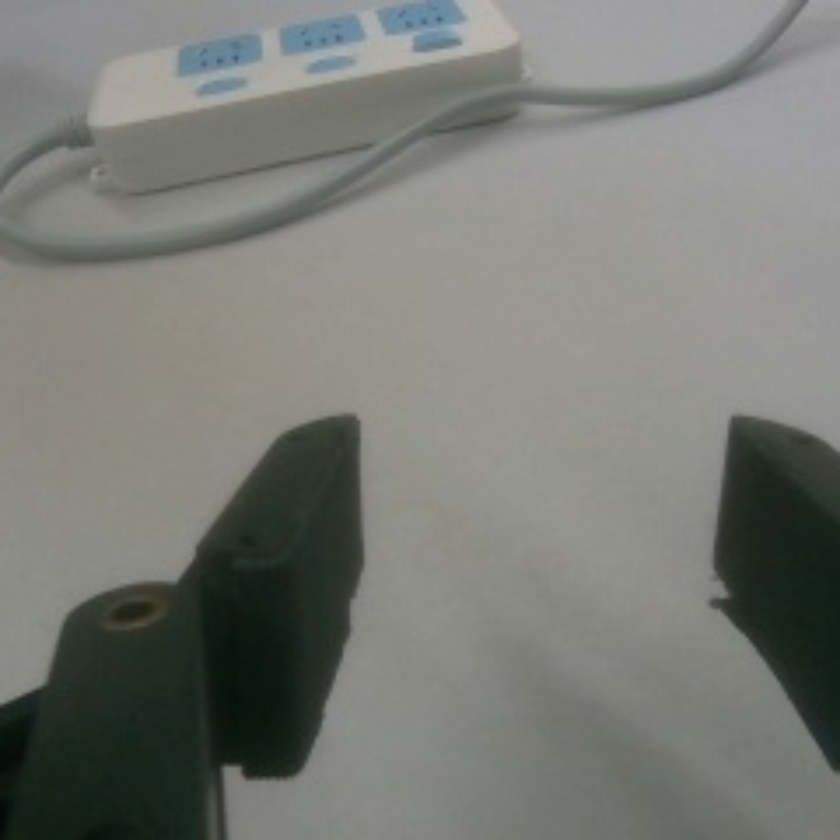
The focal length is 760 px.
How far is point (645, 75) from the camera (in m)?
0.33
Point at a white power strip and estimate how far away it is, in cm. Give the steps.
Position in the image: (211, 110)
Edges: (93, 132), (519, 47)
Size in the image = sqrt((519 - 93)^2 + (132 - 47)^2) = 434 px
Actual size ≈ 16.0 cm
Depth = focal length * actual size / size in the image = 760 * 16.0 / 434 = 28.0 cm
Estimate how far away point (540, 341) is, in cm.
21.5
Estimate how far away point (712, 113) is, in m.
0.30
